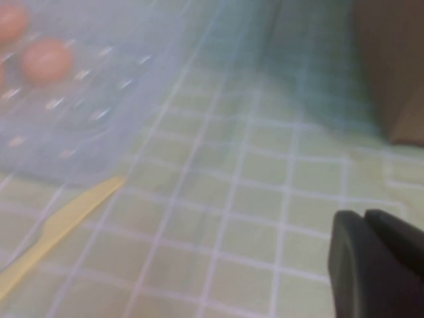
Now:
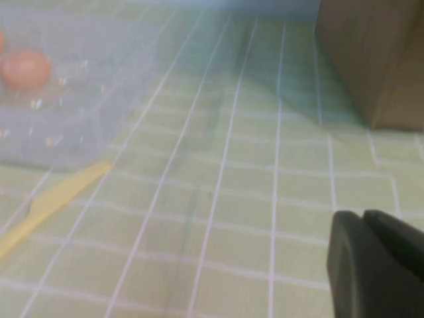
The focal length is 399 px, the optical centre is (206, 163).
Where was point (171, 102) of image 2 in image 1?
[189, 104]
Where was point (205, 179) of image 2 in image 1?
[215, 201]
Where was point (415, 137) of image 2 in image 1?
out of view
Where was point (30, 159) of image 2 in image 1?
[45, 171]
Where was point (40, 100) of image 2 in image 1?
[56, 100]
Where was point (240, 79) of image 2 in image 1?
[262, 77]
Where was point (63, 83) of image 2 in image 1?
[81, 79]
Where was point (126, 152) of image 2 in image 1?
[140, 164]
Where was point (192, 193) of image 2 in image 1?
[201, 216]
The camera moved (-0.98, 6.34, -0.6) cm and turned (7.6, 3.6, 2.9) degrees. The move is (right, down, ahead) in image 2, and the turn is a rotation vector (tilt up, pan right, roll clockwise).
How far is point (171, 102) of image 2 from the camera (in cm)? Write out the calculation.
Match in image 1: (189, 104)
Lens distortion: small
Without the rotation = (189, 104) rotated by (-7.6, -3.6, -2.9) degrees = (162, 159)
Parallax in y = 159 - 102 = 57 px
Pixels from centre = 159 - 163 = -4 px
Depth = (focal length · move down - pixels from centre · move ahead) / parallax = (399 · 6.34 - (-4) · (-0.6)) / 57 = (2529.66 - 2.4) / 57 = 2527.26 / 57 = 44.3 cm
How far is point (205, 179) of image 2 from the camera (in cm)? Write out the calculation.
Match in image 1: (215, 201)
Lens distortion: small
Without the rotation = (215, 201) rotated by (-7.6, -3.6, -2.9) degrees = (193, 256)
Parallax in y = 256 - 179 = 77 px
Pixels from centre = 256 - 163 = 93 px
Depth = (focal length · move down - pixels from centre · move ahead) / parallax = (399 · 6.34 - 93 · (-0.6)) / 77 = (2529.66 - (-55.8)) / 77 = 2585.46 / 77 = 33.6 cm
